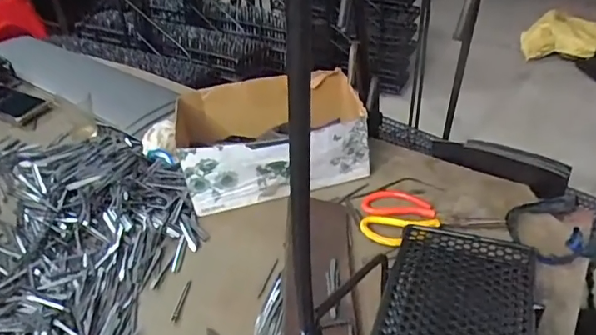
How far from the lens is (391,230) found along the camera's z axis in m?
0.679

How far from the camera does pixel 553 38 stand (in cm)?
205.4

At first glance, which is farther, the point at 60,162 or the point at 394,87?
the point at 394,87

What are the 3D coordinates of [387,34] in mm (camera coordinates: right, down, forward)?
(358, -531, 1998)

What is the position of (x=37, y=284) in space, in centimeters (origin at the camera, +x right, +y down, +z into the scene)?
(-33.9, 15.2, 64.9)

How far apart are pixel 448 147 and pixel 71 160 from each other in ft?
2.056

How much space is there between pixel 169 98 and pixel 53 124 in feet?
0.763

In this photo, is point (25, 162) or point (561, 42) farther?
point (561, 42)

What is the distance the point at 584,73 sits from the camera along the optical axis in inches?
77.90

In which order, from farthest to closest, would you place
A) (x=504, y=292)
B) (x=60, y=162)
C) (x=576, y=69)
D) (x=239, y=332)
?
(x=576, y=69), (x=60, y=162), (x=239, y=332), (x=504, y=292)

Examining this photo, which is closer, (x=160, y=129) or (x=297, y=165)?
(x=297, y=165)

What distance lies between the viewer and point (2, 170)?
2.843 ft

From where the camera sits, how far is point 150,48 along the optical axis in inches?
54.89

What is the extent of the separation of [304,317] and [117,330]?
0.382 metres

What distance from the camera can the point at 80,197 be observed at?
30.72 inches

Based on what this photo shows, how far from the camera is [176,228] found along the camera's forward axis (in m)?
0.732

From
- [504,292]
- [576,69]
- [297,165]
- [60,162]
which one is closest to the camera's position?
[297,165]

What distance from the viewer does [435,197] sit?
736 millimetres

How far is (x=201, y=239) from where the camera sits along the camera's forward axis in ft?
2.349

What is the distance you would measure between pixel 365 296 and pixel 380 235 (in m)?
0.129

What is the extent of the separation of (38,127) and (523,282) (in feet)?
2.934

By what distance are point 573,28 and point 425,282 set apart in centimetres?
196.9

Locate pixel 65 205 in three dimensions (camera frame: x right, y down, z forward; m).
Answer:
(-0.359, 0.058, 0.771)
